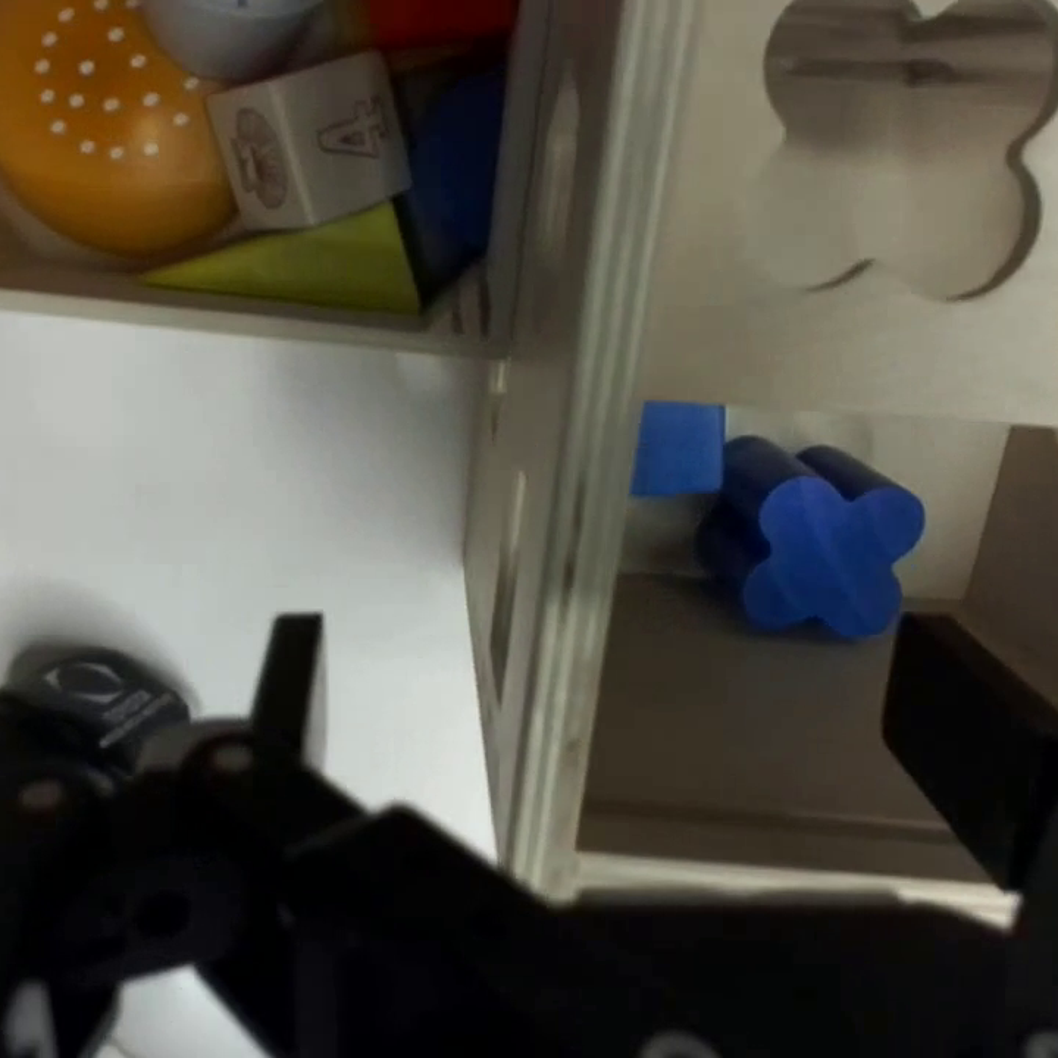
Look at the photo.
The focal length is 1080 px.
Input: Quick check: the blue flower-shaped block located at (808, 534) wider than 10 cm? Reply YES or NO.
Output: NO.
Input: Please tell me the depth of the blue flower-shaped block located at (808, 534) as seen from the camera. Use centimetres. Round it. Just the number.
Output: 24
